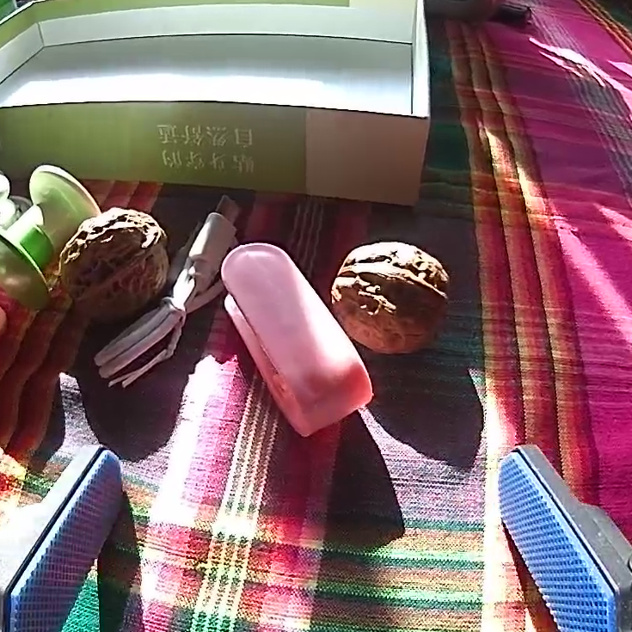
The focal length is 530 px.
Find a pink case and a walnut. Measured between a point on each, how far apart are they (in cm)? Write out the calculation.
Pink case: at (310, 367), depth ≈ 11.4 cm
Walnut: at (387, 289), depth ≈ 12.8 cm
Offset across the image ≈ 2.6 cm
Depth offset = 12.8 − 11.4 = 1.4 cm
Distance = √(offset across the image² + depth offset²) = √(2.6² + 1.4²) = 3.0 cm
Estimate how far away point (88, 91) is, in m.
0.24
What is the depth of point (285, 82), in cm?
23.4
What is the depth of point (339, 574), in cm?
10.4
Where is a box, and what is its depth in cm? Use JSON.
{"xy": [211, 83], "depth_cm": 23.6}
